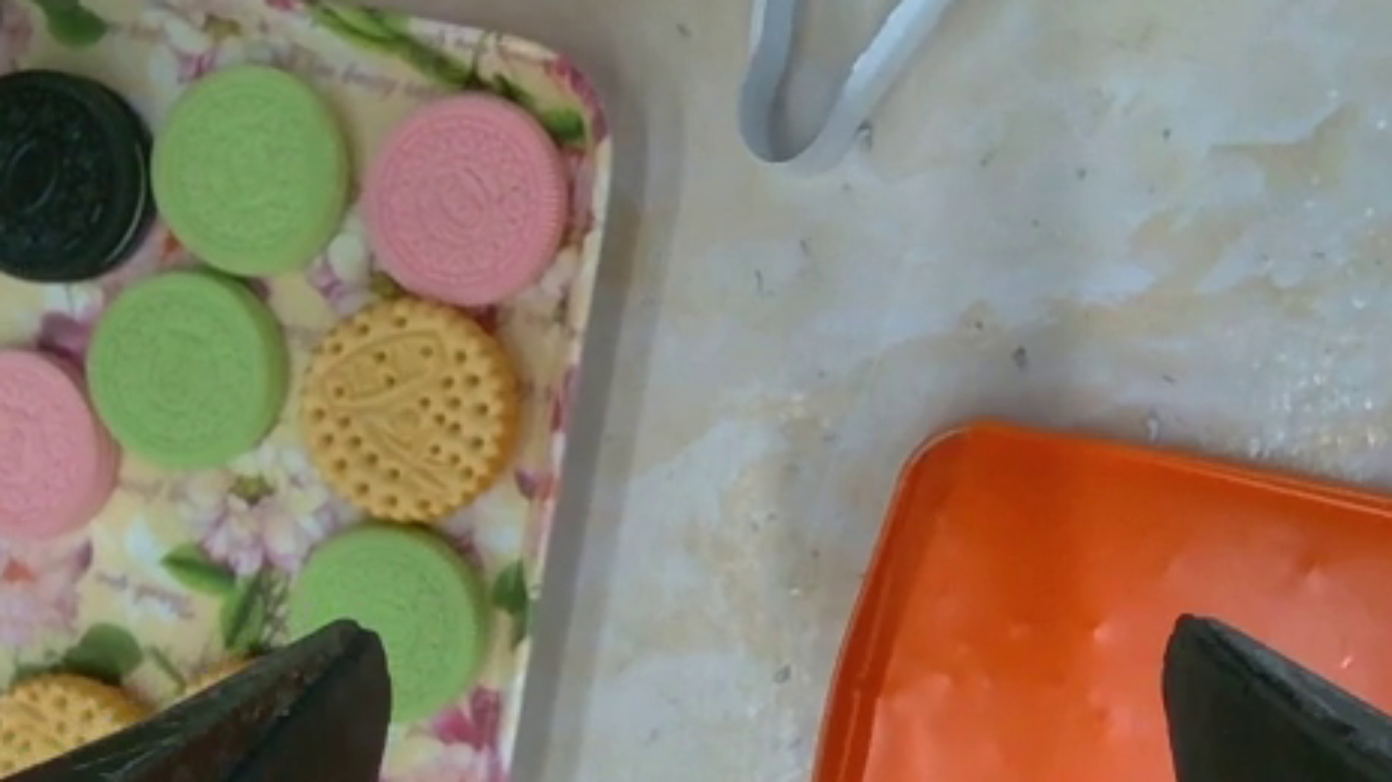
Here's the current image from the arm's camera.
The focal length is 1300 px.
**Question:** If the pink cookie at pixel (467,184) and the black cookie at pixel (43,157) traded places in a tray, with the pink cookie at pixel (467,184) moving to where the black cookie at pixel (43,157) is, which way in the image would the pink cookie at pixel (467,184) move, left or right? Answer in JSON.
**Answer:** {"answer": "left"}

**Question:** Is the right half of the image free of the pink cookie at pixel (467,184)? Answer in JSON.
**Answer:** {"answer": "yes"}

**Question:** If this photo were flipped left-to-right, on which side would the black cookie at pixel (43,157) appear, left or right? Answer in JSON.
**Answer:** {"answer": "right"}

